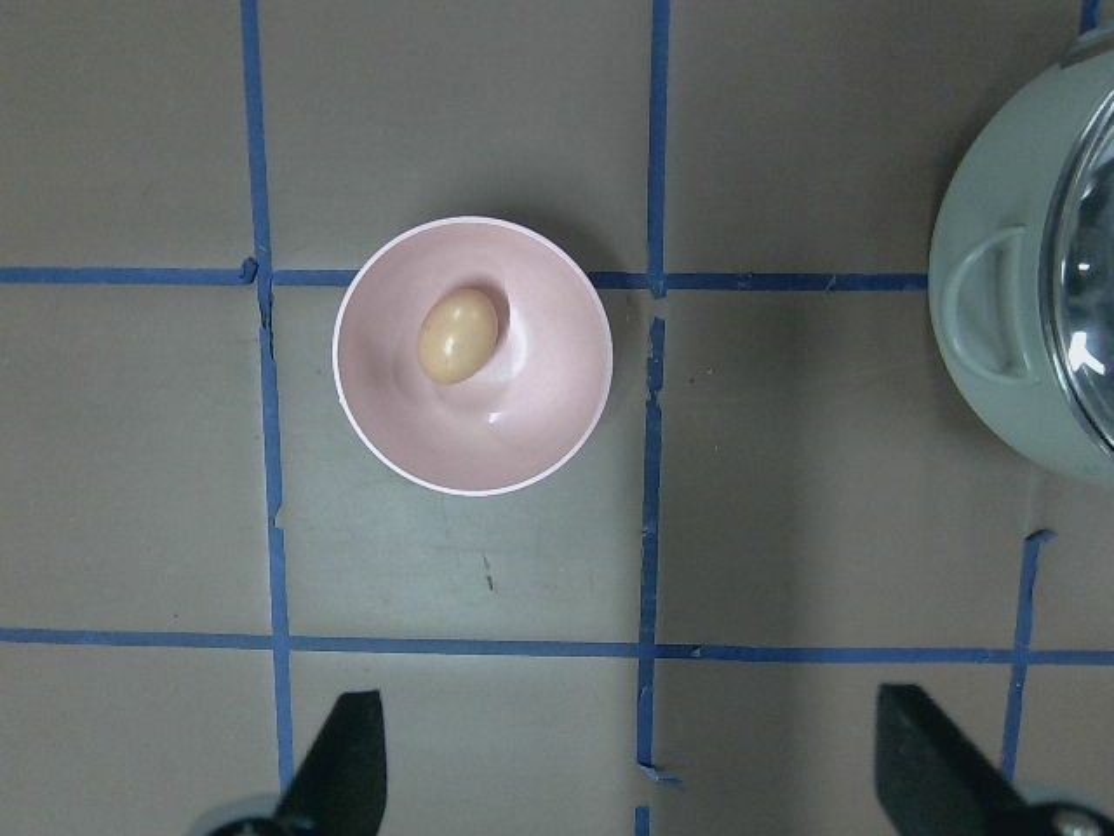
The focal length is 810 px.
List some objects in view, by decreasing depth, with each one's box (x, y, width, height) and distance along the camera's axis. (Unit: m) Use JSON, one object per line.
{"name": "pink bowl", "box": [332, 218, 281, 278], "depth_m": 0.476}
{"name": "brown egg", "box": [418, 289, 80, 94], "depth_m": 0.456}

